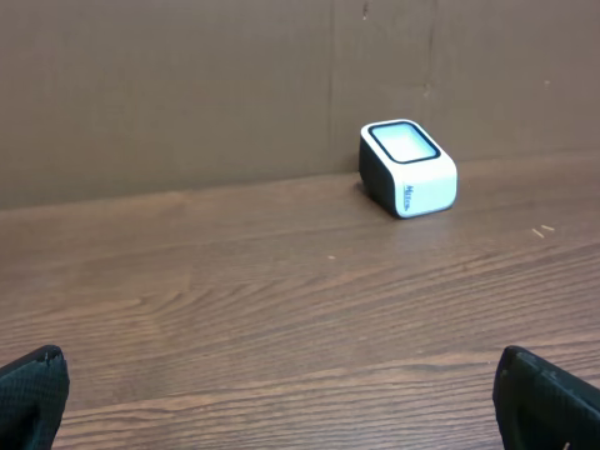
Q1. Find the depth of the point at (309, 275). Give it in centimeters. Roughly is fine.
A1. ~41 centimeters

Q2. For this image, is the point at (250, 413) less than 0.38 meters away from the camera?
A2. yes

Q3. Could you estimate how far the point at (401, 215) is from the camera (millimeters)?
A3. ~507 millimeters

